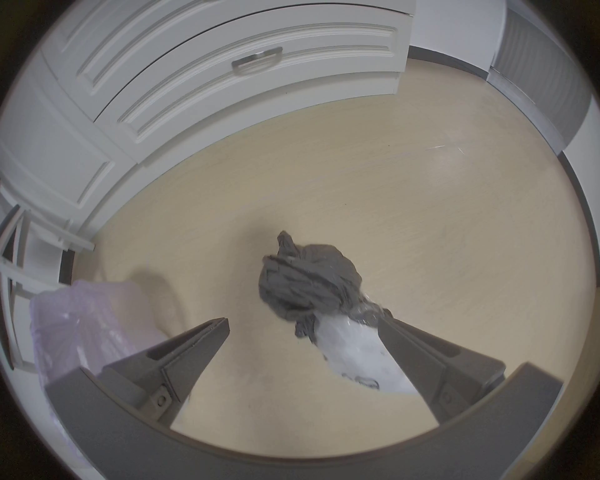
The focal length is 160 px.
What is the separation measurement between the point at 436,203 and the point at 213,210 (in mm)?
417

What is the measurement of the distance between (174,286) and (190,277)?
45mm

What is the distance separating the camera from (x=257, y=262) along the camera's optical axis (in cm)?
24.6

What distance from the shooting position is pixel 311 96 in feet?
1.10

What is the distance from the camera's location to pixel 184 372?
45mm

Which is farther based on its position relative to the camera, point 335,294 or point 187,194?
point 187,194

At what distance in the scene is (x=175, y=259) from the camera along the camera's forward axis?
0.905ft

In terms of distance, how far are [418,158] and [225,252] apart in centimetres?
41.7

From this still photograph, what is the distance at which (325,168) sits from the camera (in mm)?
286

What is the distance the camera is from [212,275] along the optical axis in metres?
0.25

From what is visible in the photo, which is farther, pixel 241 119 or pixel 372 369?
pixel 241 119

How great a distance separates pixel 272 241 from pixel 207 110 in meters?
0.35

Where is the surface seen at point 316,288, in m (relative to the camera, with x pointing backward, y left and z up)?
(-0.118, -0.013, -0.036)

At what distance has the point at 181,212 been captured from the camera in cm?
31.5

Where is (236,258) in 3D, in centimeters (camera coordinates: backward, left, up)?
(-25.4, 10.3, -3.0)

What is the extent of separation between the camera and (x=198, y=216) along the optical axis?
0.30m

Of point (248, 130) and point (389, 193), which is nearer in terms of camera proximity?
point (389, 193)

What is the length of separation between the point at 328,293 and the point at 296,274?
0.094ft

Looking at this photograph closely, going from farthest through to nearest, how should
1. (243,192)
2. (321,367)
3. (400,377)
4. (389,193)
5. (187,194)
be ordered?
(187,194) → (243,192) → (389,193) → (321,367) → (400,377)

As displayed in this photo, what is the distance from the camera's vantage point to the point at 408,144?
0.922 ft

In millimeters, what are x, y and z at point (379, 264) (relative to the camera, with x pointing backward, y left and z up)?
(-216, -114, -34)

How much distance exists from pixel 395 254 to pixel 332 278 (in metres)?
0.15

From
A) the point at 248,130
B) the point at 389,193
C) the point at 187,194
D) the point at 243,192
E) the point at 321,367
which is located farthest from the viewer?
the point at 248,130
